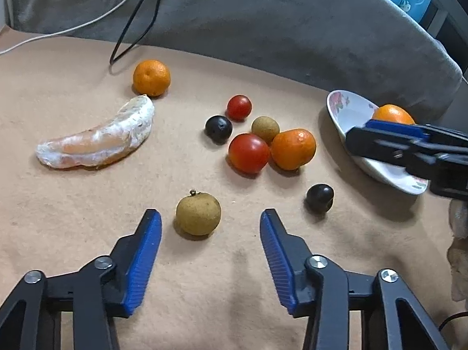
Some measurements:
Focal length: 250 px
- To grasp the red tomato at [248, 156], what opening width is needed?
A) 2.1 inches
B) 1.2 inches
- B)
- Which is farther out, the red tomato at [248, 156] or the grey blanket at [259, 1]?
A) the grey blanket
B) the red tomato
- A)
